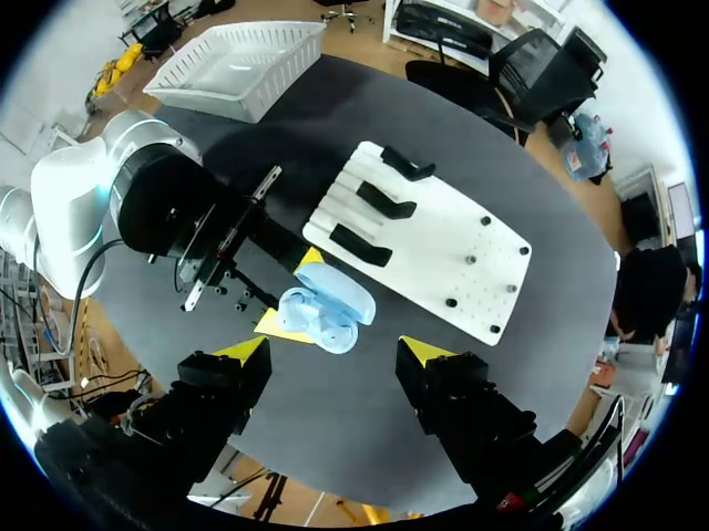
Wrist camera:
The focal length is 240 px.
Between the spot at pixel (300, 262) and the spot at pixel (314, 115), the one lying at greater depth is the spot at pixel (314, 115).
Looking at the spot at pixel (171, 133) and the spot at pixel (368, 347), the one further back is the spot at pixel (368, 347).
The distance between the lens and the spot at pixel (336, 257) is 28 cm.
The distance separating the spot at pixel (368, 347) and the spot at pixel (314, 115) is roughly 34 cm.
The distance between the lens and the spot at pixel (501, 351) is 25 cm.
From the lens, the spot at pixel (268, 389) is about 26 cm away.
In the real scene, the spot at pixel (171, 133) and the spot at pixel (501, 351) are separated by 47 cm, point to point.
